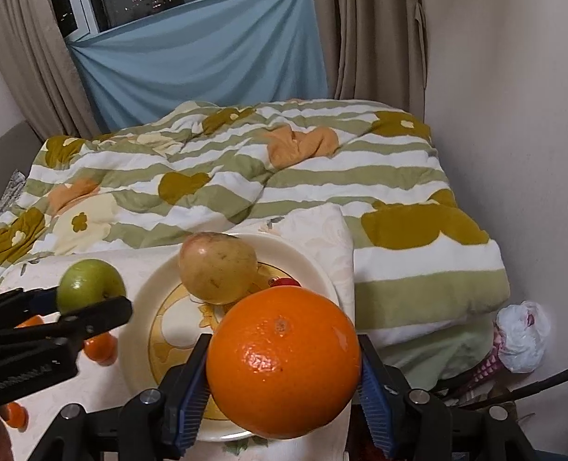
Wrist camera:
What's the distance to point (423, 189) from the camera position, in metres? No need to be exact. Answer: 0.61 metres
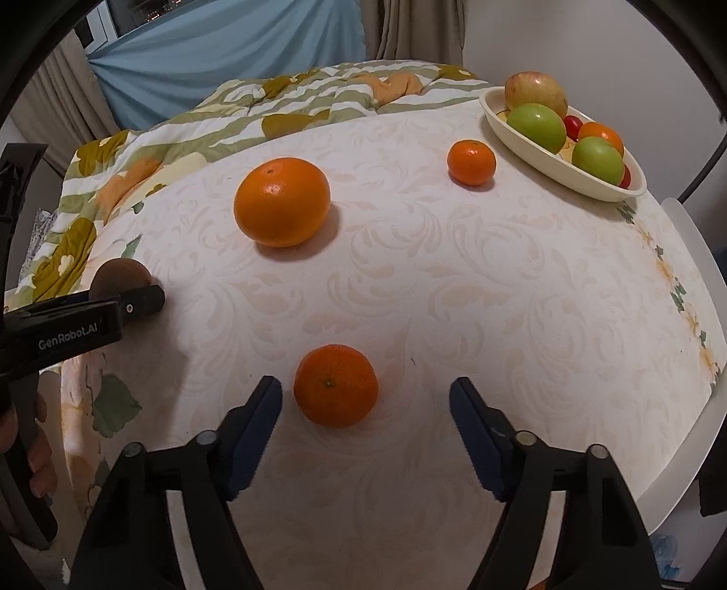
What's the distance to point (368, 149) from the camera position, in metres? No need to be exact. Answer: 0.21 metres
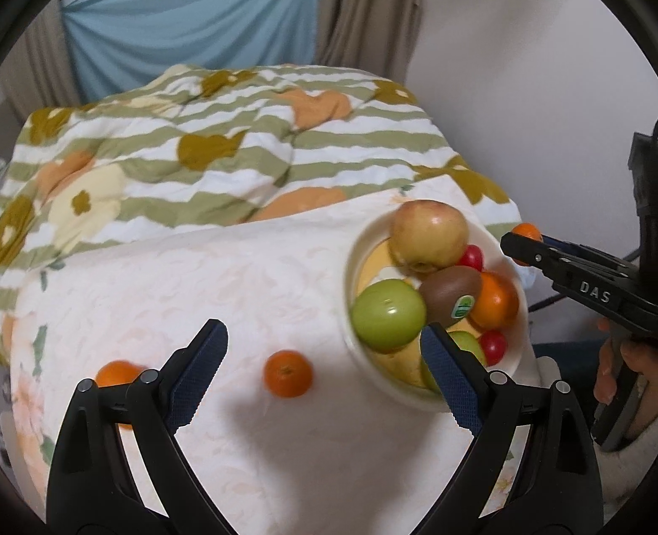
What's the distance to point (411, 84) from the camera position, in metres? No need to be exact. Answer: 0.95 metres
